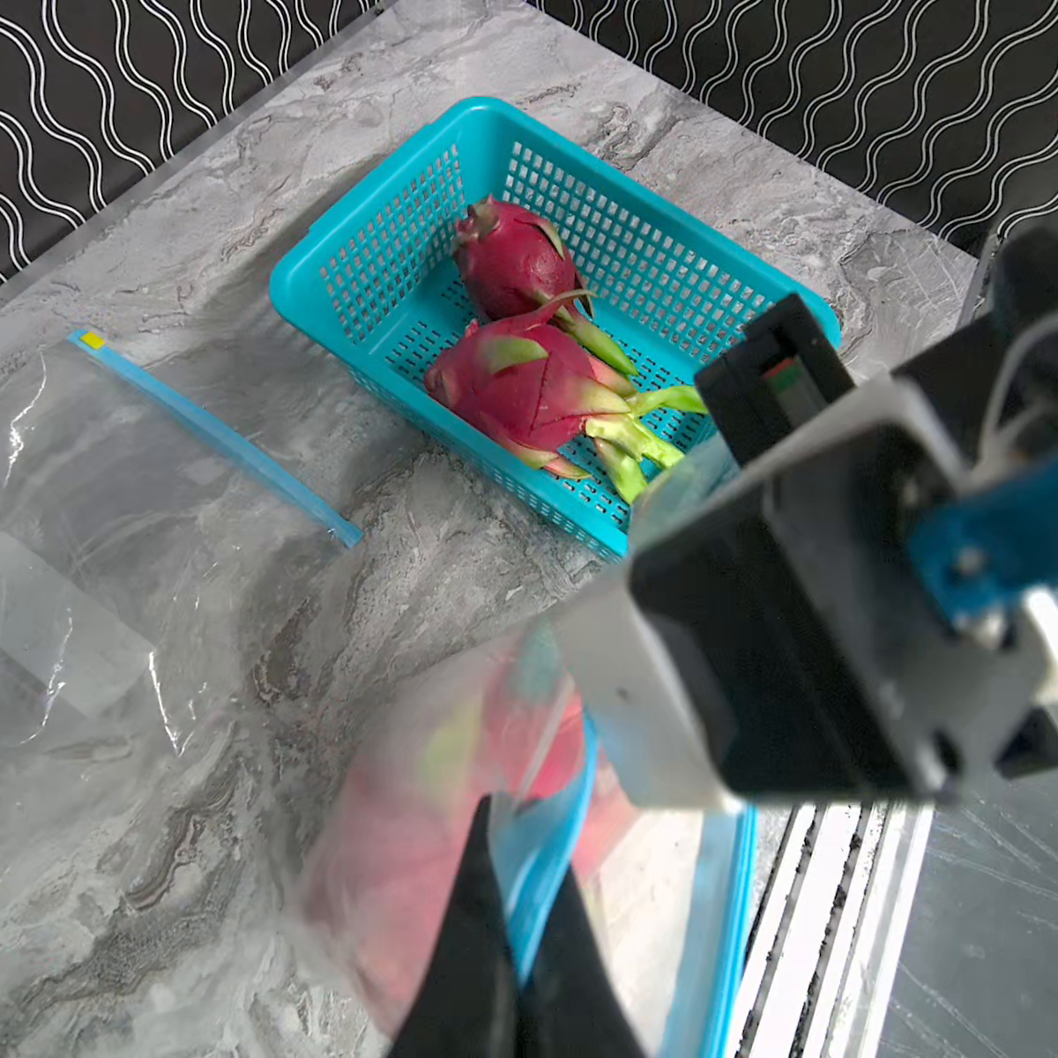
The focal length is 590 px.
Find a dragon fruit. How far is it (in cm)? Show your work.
Location: (517, 376)
Edge pixels: (484, 324), (640, 459)
Apparent span = √((640 - 484)² + (459 - 324)²) = 206 px
Real span ≈ 14.3 cm
Depth = focal length × real span / apparent span = 590 × 14.3 / 206 = 41.0 cm
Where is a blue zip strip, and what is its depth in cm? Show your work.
Location: (223, 438)
Edge pixels: (78, 331), (360, 540)
Apparent span = √((360 - 78)² + (540 - 331)²) = 351 px
Real span ≈ 27.6 cm
Depth = focal length × real span / apparent span = 590 × 27.6 / 351 = 46.4 cm
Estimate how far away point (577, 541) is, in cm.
46.5
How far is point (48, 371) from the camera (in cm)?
45.3
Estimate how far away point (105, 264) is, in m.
0.500
